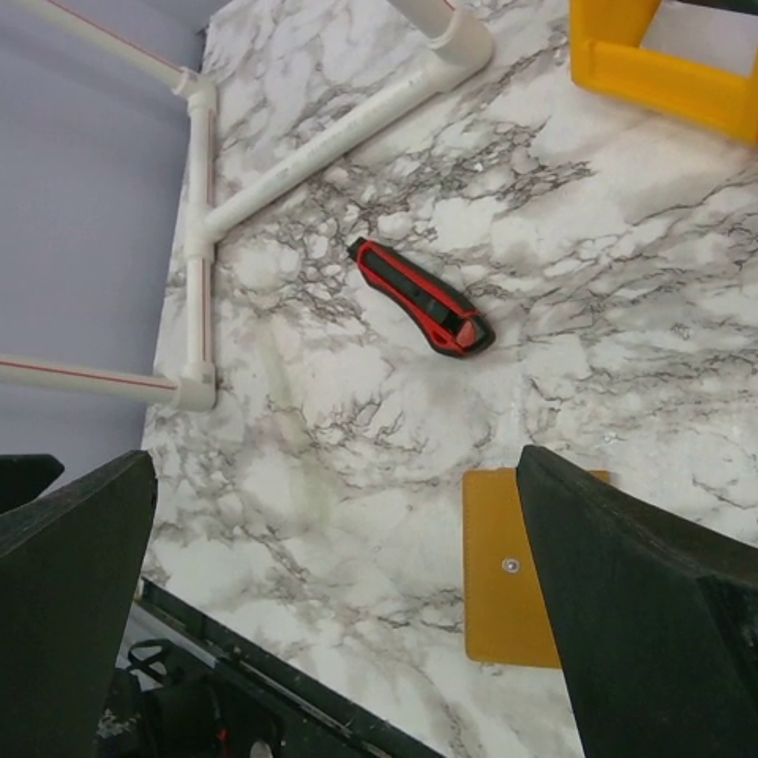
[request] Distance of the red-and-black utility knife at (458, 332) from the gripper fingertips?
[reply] Around 281 mm, I'd say.
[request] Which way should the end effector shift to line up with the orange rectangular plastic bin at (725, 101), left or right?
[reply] Confirmed: right.
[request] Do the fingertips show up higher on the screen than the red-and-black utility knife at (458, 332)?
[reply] No.
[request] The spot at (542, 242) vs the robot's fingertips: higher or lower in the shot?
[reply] The spot at (542, 242) is higher in the shot.
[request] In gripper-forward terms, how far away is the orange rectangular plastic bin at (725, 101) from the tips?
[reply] Close to 209 mm.
